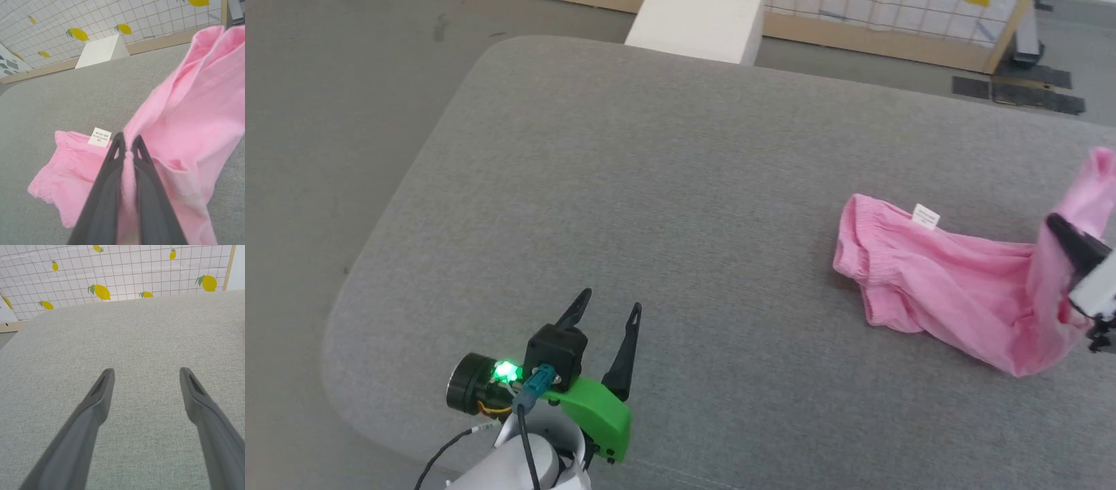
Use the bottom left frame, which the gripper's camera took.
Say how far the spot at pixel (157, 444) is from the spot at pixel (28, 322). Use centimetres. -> About 46.2 centimetres.
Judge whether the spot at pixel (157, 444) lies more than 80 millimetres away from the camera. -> Yes.
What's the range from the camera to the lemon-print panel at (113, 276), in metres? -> About 0.865 metres.
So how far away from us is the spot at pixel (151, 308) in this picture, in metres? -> About 0.382 metres.
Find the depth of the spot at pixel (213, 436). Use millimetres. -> About 65 millimetres.
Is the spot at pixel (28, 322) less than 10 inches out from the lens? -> No.
